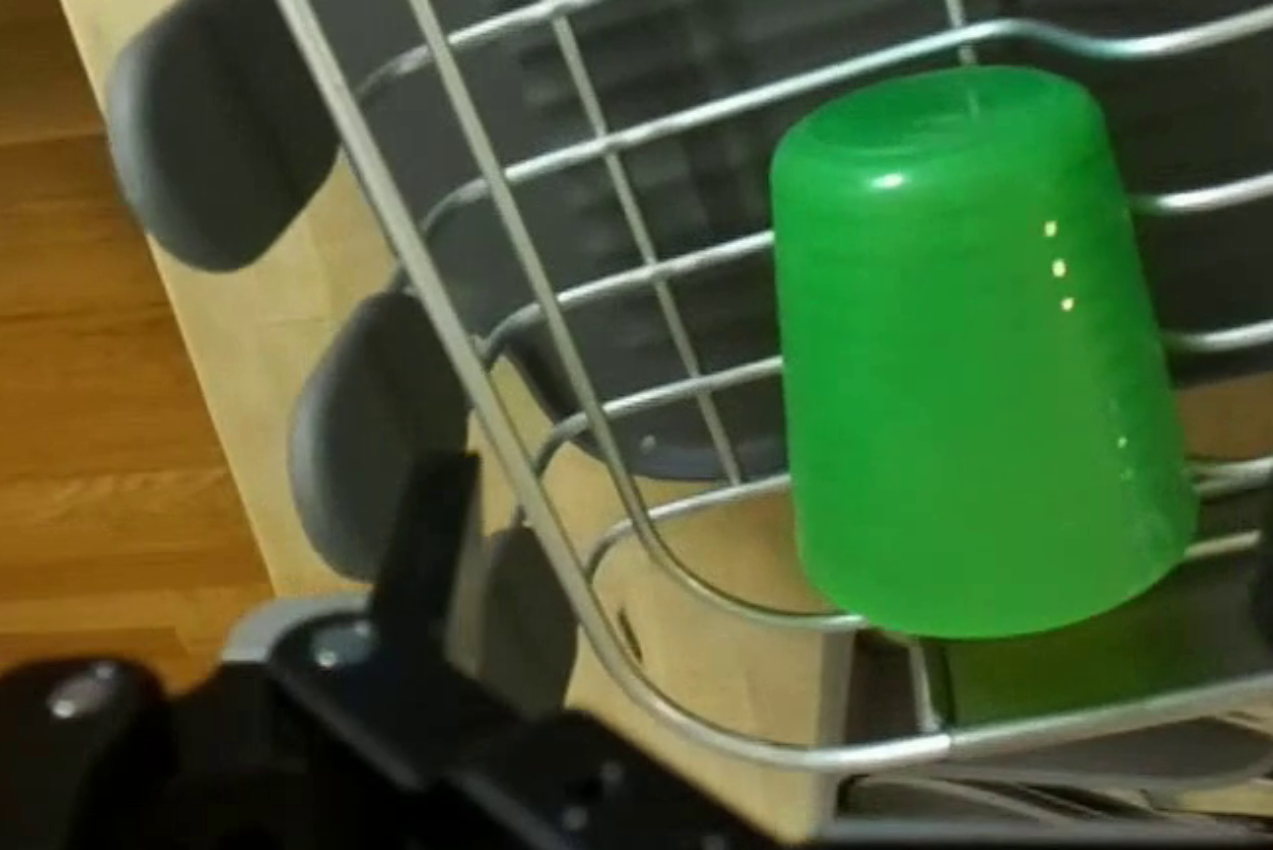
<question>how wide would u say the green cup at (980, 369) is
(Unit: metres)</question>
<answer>Around 0.068 metres across.</answer>
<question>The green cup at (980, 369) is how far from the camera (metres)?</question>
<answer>Depth: 0.245 metres.</answer>
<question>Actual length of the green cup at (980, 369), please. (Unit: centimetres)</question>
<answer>Around 10.2 centimetres, longest side.</answer>
